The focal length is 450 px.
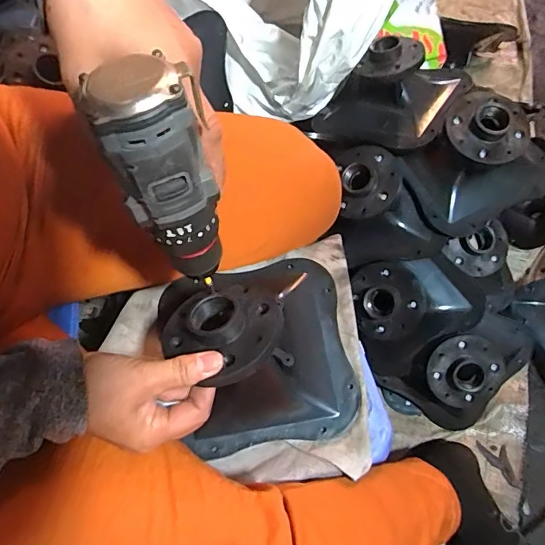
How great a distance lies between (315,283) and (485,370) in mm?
271

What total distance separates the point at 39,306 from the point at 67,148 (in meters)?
0.146

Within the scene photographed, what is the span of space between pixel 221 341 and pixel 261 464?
0.148m

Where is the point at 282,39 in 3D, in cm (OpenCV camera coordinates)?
(1.4, -31.5, 61.0)

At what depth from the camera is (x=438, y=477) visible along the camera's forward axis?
1.687 ft

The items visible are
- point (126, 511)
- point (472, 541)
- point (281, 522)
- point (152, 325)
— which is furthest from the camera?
point (472, 541)

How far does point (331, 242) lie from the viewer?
523 mm

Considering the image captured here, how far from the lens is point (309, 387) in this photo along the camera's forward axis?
439 mm

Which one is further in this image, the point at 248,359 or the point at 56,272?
the point at 56,272

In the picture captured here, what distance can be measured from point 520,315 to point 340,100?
0.427 metres

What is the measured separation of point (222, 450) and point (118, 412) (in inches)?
6.02

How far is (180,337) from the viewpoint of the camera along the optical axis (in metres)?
0.364

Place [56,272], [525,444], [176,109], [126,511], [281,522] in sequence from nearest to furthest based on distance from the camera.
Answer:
[176,109]
[126,511]
[281,522]
[56,272]
[525,444]

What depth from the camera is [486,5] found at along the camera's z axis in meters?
1.052

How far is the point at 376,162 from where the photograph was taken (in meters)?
0.570

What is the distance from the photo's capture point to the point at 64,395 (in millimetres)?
287

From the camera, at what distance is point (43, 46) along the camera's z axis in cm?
53.4

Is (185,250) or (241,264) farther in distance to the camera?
(241,264)

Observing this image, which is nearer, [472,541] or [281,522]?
[281,522]

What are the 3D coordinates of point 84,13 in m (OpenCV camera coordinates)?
(-0.098, -0.135, 0.235)

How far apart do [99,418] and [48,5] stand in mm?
244

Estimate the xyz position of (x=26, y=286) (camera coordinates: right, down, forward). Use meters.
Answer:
(-0.208, 0.012, 0.380)

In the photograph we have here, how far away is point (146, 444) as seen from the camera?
30.9 centimetres
